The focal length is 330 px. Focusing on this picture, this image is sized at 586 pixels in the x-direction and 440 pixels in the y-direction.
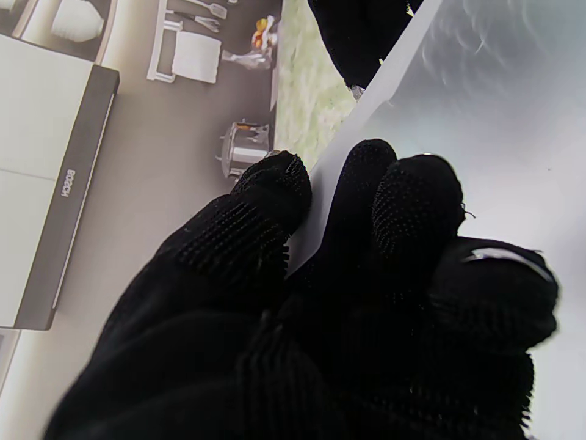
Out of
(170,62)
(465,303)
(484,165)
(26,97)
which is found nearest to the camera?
(465,303)

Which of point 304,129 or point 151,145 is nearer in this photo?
point 304,129

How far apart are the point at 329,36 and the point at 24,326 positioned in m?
0.575

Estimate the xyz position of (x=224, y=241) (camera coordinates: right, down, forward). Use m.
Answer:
(-0.017, 0.005, 0.082)

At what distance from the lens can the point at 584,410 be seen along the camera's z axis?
0.118 meters

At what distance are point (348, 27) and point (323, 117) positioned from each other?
22.2cm

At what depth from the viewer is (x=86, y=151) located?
1.827 ft

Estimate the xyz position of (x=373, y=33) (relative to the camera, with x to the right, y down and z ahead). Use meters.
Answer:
(0.039, -0.091, 0.163)

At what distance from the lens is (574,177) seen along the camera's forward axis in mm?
135

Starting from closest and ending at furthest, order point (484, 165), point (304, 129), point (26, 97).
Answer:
point (484, 165) → point (304, 129) → point (26, 97)

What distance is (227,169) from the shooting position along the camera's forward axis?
25.56 inches

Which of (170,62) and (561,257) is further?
(170,62)

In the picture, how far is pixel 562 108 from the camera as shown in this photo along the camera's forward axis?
143 millimetres

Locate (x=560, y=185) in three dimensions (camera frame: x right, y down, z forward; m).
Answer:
(0.109, -0.014, 0.140)

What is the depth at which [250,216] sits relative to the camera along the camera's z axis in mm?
90

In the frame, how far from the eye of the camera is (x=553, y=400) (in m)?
0.127

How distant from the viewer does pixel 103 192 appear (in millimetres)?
566

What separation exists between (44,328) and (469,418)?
0.592m

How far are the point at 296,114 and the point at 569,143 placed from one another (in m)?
0.370

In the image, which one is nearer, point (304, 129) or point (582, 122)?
point (582, 122)

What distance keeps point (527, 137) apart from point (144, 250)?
0.561 metres

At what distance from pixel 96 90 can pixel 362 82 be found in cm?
59.0

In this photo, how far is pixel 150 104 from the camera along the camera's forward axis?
62.6 centimetres
